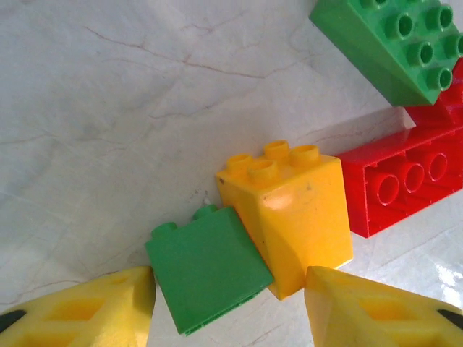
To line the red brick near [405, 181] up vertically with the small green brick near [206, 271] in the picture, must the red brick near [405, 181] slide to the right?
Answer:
No.
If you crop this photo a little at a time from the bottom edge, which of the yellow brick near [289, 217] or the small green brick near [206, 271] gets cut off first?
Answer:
The small green brick.
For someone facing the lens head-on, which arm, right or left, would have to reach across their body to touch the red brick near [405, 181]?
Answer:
Right.
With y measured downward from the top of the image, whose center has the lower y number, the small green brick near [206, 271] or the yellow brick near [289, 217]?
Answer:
The yellow brick.
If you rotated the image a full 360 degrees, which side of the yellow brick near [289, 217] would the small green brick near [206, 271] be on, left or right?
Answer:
Left.
